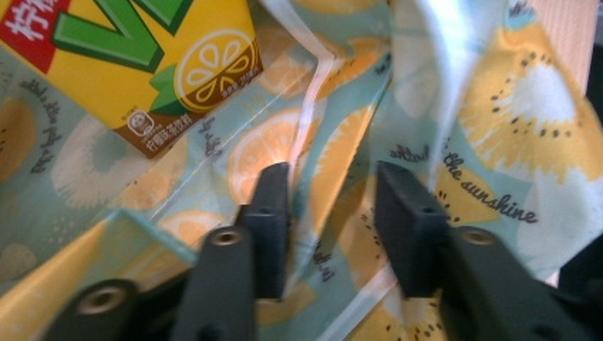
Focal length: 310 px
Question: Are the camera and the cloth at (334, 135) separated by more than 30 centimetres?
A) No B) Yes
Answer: A

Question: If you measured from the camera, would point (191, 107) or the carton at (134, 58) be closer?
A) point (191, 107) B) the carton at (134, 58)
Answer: B

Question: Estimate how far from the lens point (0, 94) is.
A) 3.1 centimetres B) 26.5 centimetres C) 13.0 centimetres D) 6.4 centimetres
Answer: C

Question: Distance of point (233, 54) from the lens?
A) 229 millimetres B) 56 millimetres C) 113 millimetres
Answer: C

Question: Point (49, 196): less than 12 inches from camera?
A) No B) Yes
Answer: B

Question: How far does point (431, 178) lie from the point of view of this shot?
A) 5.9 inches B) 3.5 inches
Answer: B

